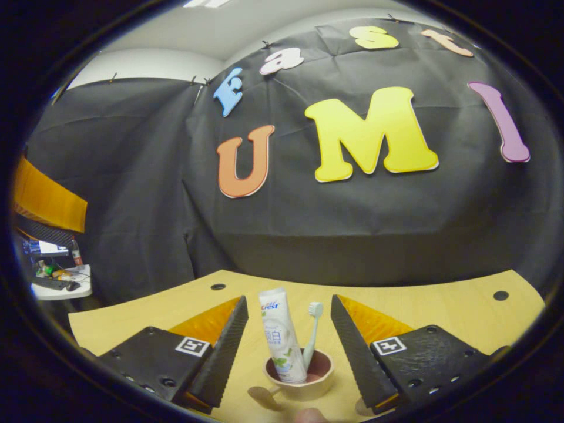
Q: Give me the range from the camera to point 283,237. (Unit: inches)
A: I'd say 30.1 in.
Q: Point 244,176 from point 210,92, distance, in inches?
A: It's about 38.0 in.
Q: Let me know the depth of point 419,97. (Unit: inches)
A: Estimated at 15.9 in.
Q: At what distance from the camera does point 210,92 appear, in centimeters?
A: Estimated at 111.9 cm.
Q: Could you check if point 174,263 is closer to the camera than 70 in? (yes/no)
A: yes
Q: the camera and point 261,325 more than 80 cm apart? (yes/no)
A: no
